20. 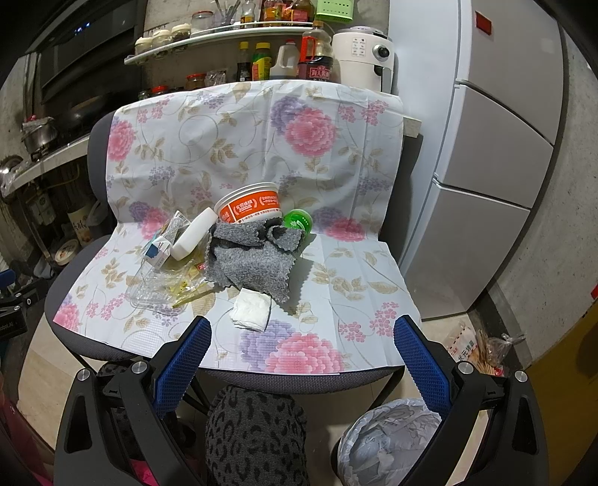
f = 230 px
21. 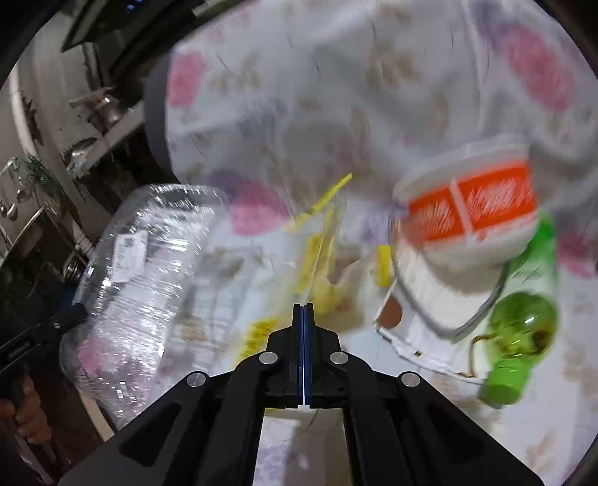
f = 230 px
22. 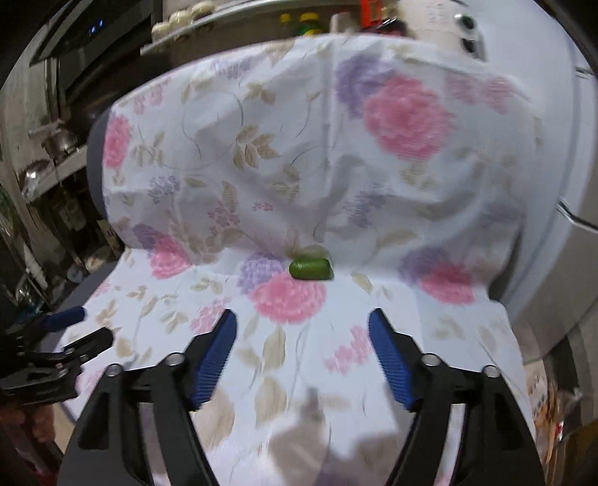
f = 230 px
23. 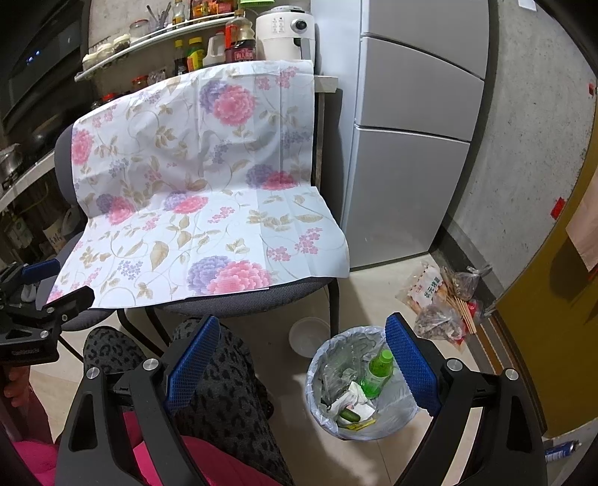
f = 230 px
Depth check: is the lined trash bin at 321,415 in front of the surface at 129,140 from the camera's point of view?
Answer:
yes
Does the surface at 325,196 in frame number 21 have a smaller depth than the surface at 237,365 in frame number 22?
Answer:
no
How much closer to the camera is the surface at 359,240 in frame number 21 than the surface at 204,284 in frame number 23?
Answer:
96 millimetres
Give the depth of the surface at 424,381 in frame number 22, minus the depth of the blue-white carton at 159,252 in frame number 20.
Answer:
-294 millimetres
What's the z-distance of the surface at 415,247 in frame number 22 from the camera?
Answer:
approximately 302 millimetres
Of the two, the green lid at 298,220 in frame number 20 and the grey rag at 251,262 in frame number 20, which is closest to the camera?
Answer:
the grey rag
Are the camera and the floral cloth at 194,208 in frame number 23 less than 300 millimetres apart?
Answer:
no
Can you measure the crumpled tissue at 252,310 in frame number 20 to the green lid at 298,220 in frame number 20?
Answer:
approximately 220 millimetres
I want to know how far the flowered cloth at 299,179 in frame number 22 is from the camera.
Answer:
approximately 283 millimetres
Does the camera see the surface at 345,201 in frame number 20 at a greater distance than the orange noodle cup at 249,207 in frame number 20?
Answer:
yes
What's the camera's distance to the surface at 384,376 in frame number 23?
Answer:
approximately 502 millimetres
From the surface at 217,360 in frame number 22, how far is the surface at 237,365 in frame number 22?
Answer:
approximately 173 millimetres
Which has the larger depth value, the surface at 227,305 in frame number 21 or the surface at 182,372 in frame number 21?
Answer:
the surface at 227,305 in frame number 21
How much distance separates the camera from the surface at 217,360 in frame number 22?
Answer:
approximately 84 millimetres
